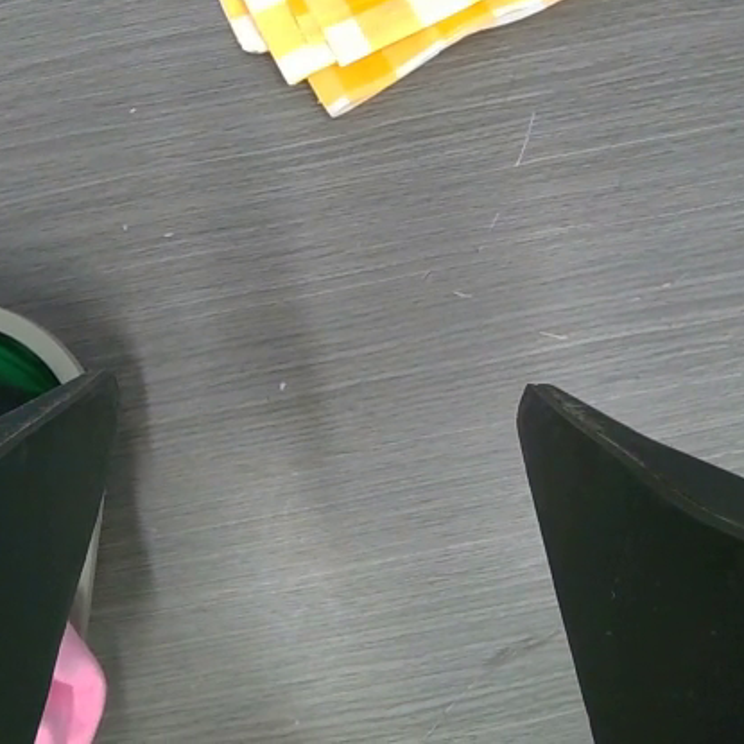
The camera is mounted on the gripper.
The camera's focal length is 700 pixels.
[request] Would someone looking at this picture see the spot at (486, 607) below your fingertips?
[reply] yes
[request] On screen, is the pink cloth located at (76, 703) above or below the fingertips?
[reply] below
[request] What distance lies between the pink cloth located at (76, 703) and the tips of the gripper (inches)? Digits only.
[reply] 7.3
